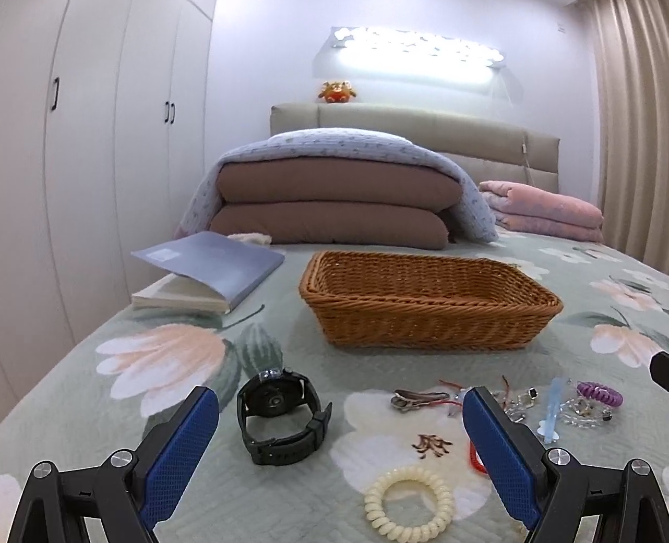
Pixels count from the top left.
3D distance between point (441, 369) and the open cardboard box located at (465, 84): Not found
closer to camera (point (135, 76) vs point (385, 361)): Point (385, 361)
black watch pixel: (281, 423)
